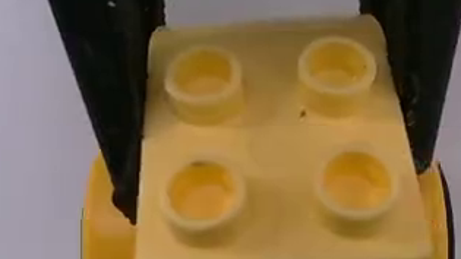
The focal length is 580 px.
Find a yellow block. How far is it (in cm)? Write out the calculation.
Pixel: (281, 215)
Opposite edges: (141, 183), (411, 165)
Size in pixels = √((411 − 141)² + (183 − 165)²) = 271 px
Real size ≈ 3.2 cm
Distance = focal length × real size / size in pixels = 580 × 3.2 / 271 = 6.8 cm
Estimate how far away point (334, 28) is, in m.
0.08
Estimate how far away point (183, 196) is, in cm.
6.6
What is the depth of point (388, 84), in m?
0.07
